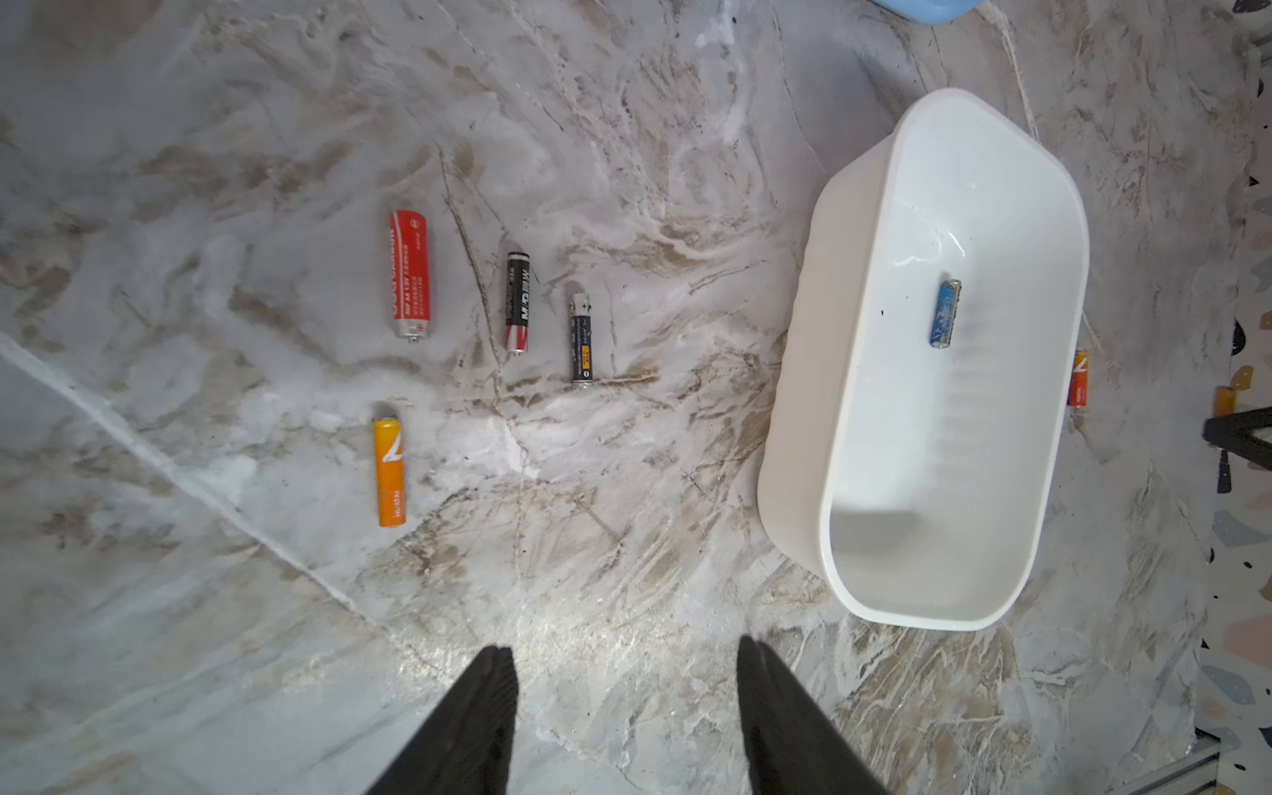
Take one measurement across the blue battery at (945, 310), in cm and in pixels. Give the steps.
Actual size ~ 4.5 cm
Opposite edges: (938, 347), (952, 279)
Size in the image = sqrt((952 - 938)**2 + (347 - 279)**2) = 69 px
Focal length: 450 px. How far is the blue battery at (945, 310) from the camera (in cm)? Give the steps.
Distance from the camera = focal length * actual size / size in the image = 450 * 4.5 / 69 = 29.3 cm
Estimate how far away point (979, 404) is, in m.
0.295
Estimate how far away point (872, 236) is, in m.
0.205
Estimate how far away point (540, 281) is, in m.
0.213
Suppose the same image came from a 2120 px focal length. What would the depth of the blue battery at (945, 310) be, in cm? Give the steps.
Distance from the camera = focal length * actual size / size in the image = 2120 * 4.5 / 69 = 138.3 cm
